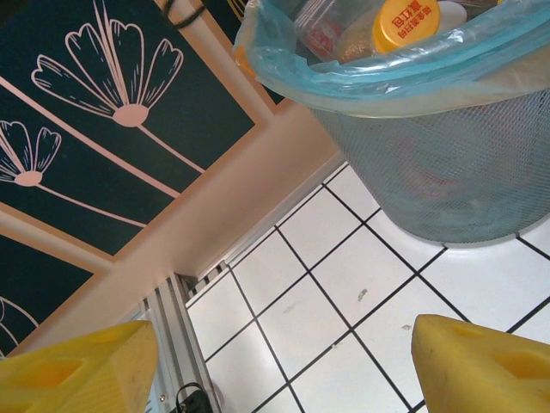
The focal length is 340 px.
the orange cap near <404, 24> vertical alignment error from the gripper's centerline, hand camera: 8.0 cm up
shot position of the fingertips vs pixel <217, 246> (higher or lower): lower
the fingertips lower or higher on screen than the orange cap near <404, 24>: lower
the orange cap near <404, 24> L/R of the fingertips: right
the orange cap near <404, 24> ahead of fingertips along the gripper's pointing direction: 12.0 cm
